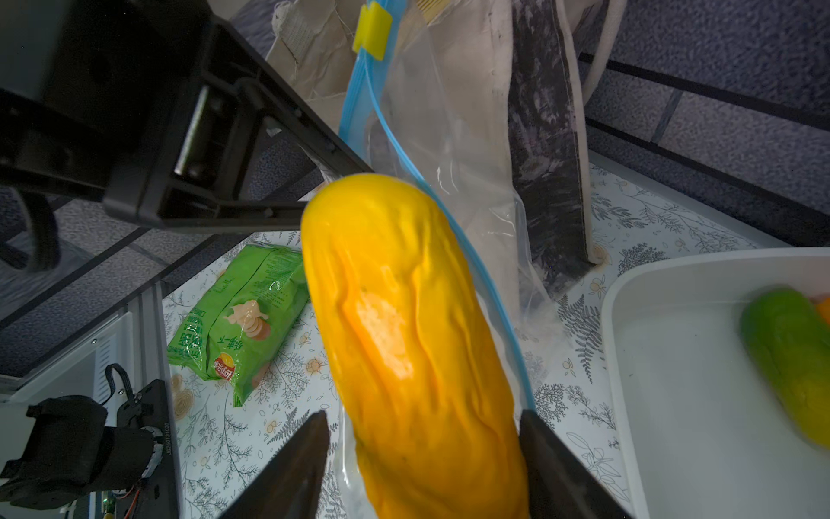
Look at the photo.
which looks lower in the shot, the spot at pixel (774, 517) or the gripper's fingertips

The spot at pixel (774, 517) is lower in the shot.

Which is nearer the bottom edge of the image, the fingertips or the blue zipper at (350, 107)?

The fingertips are closer to the bottom edge than the blue zipper at (350, 107).

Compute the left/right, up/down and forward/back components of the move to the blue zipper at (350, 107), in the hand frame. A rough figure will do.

3cm left, 9cm up and 7cm forward in the gripper frame.

